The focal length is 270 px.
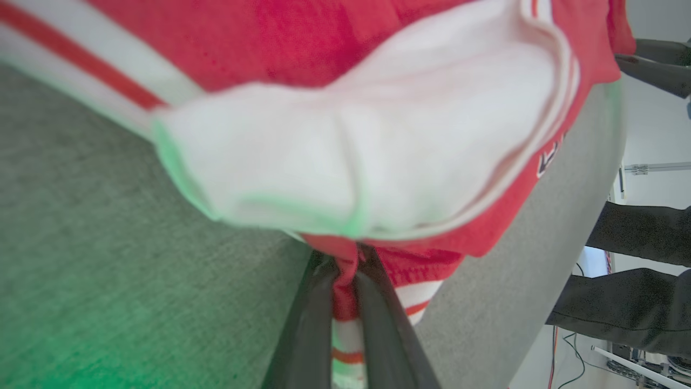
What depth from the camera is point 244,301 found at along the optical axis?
0.082 m

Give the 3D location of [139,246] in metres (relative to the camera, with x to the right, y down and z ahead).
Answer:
(-0.054, 0.016, 0.068)

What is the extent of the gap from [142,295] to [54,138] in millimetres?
44

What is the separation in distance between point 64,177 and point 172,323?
47mm

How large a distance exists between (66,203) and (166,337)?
4.3 centimetres

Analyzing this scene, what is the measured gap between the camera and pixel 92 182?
0.203 ft

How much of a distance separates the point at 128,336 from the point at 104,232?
0.029 m

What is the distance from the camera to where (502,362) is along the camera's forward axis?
18.3 cm

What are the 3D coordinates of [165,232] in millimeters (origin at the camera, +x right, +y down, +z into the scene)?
(-49, 13, 71)

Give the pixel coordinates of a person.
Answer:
(631,302)

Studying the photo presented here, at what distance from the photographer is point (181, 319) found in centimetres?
7.4

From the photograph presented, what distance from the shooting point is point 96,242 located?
63mm

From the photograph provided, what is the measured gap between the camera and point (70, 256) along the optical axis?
0.060 meters

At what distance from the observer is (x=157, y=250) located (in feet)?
0.231

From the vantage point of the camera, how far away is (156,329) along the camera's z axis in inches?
2.79
